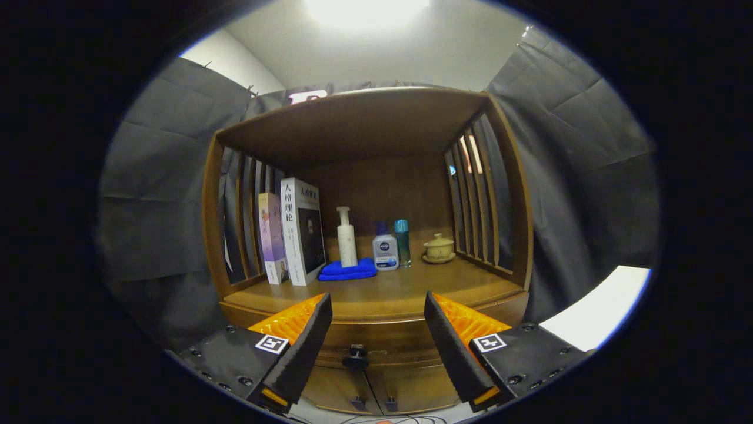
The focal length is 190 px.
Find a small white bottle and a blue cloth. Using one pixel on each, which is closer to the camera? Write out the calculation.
Small white bottle: at (385, 242), depth ≈ 46.3 cm
Blue cloth: at (336, 272), depth ≈ 41.3 cm
Compare the depths: 41.3 < 46.3
Closer to the camera: blue cloth
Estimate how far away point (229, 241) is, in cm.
71.7
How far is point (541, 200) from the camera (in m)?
0.733
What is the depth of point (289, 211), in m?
0.377
